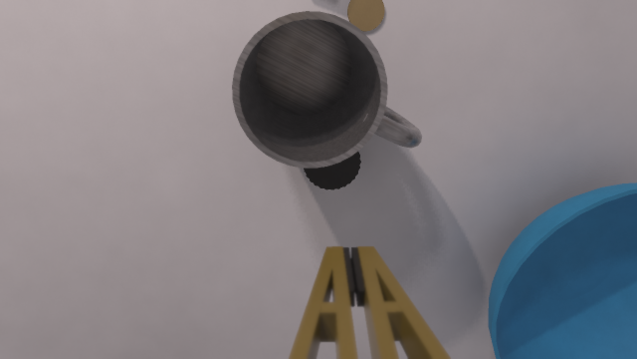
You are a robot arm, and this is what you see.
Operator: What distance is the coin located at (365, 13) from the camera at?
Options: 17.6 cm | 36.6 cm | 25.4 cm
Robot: 25.4 cm
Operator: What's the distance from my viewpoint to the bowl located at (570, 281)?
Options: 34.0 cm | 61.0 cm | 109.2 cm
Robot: 34.0 cm
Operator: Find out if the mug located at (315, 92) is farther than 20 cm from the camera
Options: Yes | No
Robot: Yes
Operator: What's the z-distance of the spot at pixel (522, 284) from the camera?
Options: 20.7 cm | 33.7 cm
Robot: 33.7 cm
